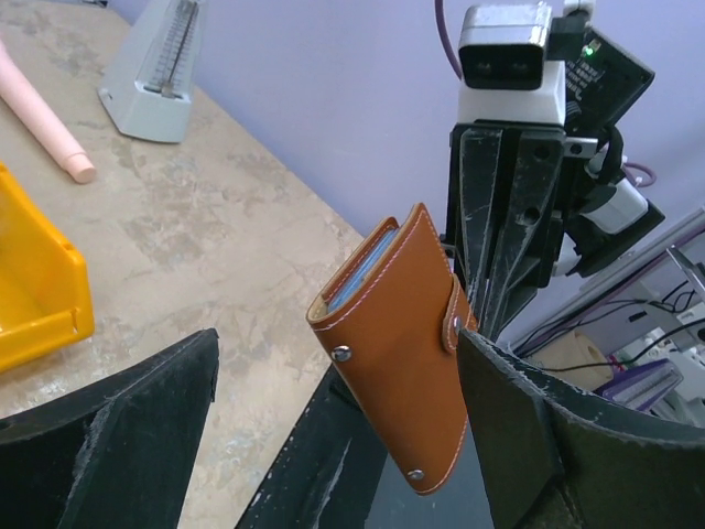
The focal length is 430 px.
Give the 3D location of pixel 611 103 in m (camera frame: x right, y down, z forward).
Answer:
(0.162, -0.106, 0.272)

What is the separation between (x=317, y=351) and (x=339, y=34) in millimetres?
519

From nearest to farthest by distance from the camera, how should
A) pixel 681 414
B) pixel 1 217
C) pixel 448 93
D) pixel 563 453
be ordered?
pixel 563 453 < pixel 1 217 < pixel 448 93 < pixel 681 414

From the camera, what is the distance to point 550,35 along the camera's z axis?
8.09 inches

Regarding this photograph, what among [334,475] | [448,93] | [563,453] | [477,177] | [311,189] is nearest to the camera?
[563,453]

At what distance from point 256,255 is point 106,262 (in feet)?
0.646

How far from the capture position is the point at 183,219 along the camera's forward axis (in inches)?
21.81

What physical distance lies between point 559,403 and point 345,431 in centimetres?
44.1

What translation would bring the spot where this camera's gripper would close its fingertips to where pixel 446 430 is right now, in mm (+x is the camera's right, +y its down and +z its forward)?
(47, 47, 40)

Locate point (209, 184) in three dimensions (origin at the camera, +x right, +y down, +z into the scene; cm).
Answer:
(-22.3, -12.4, 63.7)

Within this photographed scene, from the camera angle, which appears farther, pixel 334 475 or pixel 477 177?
pixel 334 475

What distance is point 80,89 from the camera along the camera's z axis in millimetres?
589

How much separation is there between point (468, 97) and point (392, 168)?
0.542m

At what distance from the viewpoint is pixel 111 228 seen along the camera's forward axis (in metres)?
0.474

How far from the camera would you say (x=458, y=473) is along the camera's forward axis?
56.1 cm

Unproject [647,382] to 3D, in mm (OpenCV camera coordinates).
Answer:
(572, 228, 844)

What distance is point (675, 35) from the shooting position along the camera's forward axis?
1.889 feet

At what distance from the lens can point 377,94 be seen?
0.731 metres

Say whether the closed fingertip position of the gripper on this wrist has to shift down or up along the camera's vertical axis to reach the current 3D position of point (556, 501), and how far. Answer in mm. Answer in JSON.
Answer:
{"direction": "down", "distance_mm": 17}

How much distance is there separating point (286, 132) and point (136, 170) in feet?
1.050

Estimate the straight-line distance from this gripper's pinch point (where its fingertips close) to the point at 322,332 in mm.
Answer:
5

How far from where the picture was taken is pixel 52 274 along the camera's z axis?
1.143 feet

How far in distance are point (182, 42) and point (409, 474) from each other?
588 millimetres

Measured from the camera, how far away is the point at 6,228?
355 millimetres

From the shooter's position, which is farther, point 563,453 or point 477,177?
point 477,177

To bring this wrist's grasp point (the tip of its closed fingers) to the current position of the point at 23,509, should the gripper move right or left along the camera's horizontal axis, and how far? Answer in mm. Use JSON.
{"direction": "left", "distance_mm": 40}

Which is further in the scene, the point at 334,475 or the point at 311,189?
the point at 311,189
